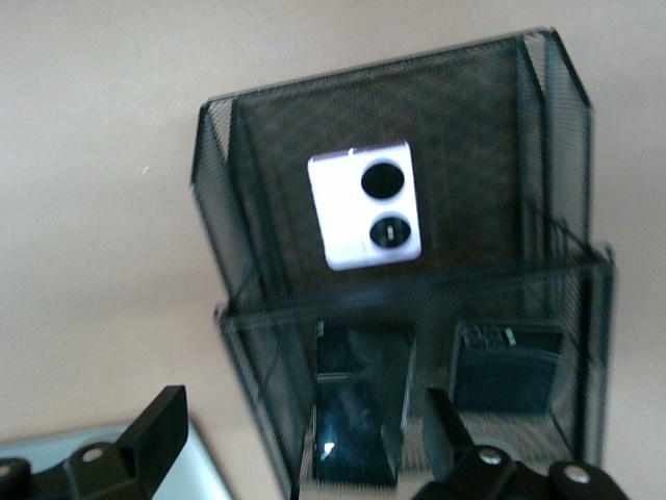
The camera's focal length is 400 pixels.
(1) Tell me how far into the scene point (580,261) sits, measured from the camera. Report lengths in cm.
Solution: ~24.3 cm
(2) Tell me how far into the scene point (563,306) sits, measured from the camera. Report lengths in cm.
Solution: ~28.1 cm
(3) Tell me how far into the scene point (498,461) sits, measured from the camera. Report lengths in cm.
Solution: ~10.2 cm
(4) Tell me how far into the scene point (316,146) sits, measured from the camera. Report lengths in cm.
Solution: ~36.6 cm
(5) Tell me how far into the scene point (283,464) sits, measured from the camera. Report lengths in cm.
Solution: ~33.1 cm
